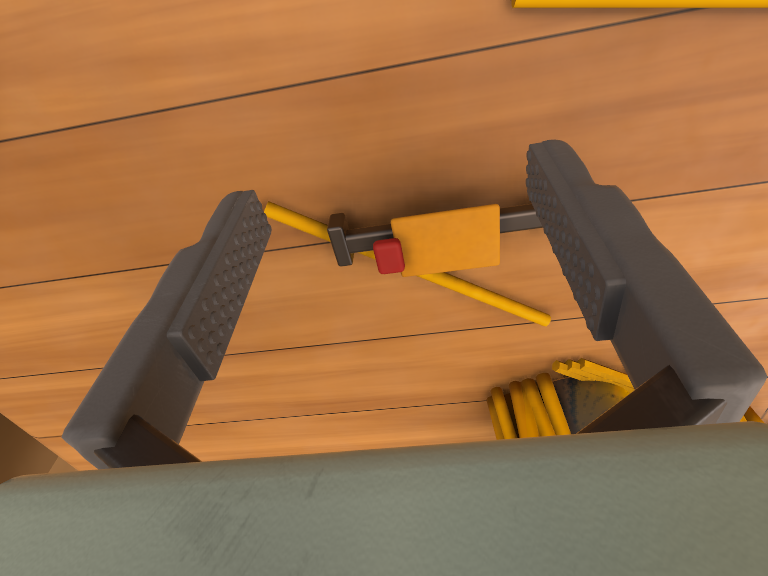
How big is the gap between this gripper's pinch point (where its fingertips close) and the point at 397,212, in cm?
14.5

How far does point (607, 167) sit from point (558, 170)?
0.175 meters

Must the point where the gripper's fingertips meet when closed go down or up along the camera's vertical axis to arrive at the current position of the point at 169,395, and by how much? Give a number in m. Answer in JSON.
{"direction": "down", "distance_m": 0.051}

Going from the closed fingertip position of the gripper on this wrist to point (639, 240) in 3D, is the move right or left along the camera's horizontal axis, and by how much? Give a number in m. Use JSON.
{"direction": "right", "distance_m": 0.046}

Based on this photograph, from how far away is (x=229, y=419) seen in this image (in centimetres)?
44.0

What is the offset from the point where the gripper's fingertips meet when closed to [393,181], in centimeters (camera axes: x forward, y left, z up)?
(13.0, -0.4, 3.5)

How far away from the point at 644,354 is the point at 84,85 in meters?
0.282

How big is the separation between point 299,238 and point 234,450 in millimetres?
306

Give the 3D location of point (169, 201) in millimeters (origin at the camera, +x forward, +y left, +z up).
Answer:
(274, 136, 55)

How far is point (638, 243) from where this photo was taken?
3.18 inches

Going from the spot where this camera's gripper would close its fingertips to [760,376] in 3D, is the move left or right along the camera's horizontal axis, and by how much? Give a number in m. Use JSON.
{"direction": "right", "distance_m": 0.048}

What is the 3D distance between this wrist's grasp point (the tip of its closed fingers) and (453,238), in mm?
121

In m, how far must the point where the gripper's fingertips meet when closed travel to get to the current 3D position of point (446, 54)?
0.124

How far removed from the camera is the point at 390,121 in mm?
238

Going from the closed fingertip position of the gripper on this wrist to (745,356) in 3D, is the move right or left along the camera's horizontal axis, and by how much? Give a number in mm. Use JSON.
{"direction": "right", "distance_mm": 48}

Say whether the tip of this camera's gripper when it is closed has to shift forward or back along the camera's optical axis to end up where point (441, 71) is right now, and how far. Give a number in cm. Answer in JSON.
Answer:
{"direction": "forward", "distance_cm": 8.9}

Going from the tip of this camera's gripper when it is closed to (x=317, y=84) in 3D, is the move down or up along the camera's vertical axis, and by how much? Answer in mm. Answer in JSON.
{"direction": "up", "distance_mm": 77}

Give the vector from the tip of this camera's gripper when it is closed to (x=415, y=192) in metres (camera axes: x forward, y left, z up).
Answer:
(0.134, -0.017, 0.029)

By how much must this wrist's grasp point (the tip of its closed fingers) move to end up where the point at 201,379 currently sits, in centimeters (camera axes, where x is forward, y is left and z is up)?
(-3.5, 4.3, -5.0)

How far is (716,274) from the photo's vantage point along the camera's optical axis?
302 mm
